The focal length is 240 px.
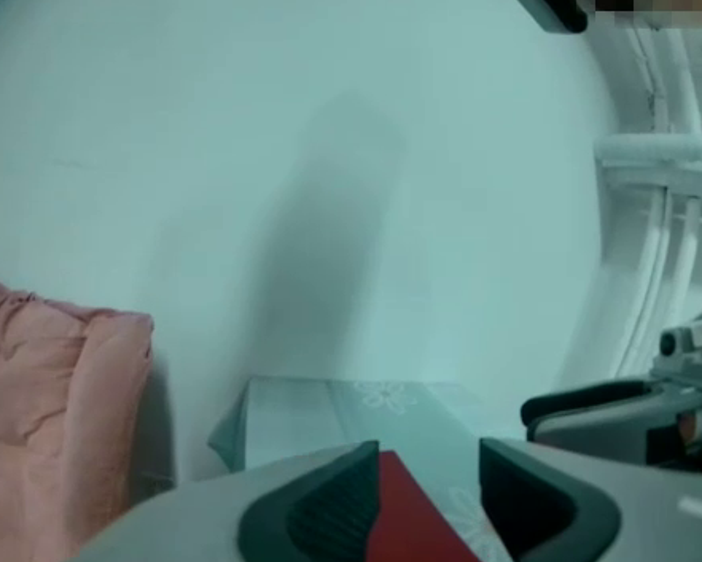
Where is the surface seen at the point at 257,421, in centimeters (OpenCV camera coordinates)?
(-16.9, 22.3, 36.3)

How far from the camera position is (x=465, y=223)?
59.6 cm

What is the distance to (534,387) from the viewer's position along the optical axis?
899mm

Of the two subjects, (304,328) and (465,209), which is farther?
(465,209)

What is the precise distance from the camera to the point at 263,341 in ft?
1.60

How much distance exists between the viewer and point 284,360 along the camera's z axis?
19.90 inches

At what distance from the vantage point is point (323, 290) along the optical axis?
1.683 feet

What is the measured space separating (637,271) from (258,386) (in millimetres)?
1877

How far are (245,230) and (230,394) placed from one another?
1.087 ft

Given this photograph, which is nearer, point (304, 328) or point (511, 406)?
point (304, 328)

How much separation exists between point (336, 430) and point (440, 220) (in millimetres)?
523

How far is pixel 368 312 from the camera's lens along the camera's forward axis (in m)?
0.55

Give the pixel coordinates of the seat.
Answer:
(45, 430)

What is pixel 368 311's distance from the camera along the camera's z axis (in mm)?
552

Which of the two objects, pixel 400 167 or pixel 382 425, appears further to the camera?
pixel 400 167

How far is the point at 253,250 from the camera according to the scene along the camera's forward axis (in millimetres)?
460

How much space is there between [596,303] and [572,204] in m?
0.73

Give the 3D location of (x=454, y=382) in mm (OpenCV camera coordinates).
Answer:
(324, 327, 668)
